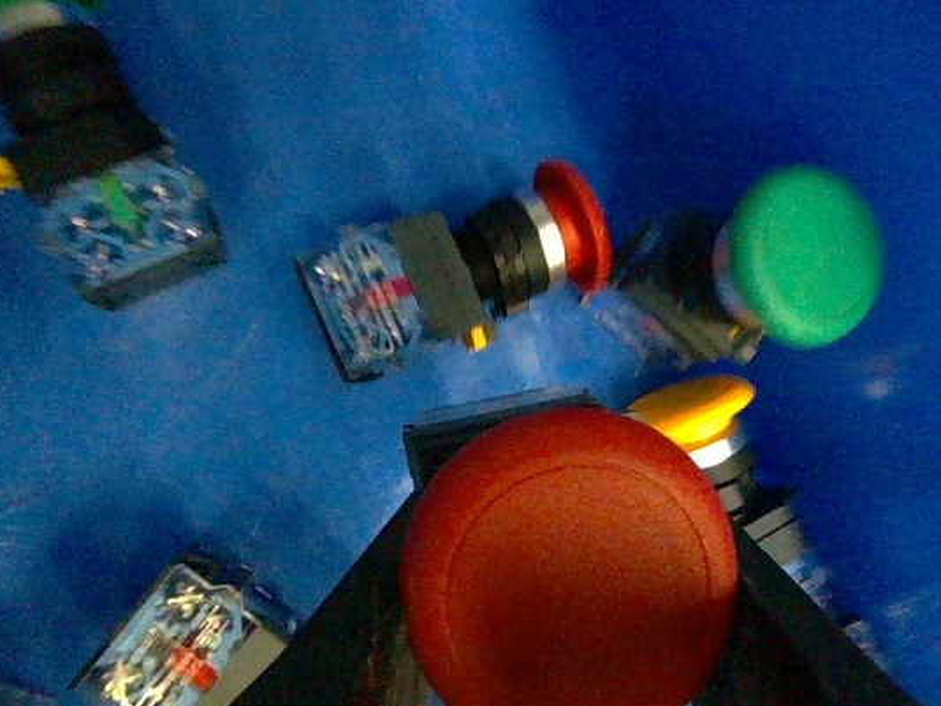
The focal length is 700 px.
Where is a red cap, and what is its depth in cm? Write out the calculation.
Pixel: (570, 558)
Edge pixels: (401, 582), (736, 582)
Apparent span = 736 - 401 = 335 px
Actual span ≈ 3.8 cm
Distance from the camera = focal length × actual span / apparent span = 700 × 3.8 / 335 = 7.9 cm
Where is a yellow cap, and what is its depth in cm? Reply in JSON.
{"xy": [695, 412], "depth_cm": 18.5}
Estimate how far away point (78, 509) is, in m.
0.173
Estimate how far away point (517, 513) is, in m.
0.078
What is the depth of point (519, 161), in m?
0.212
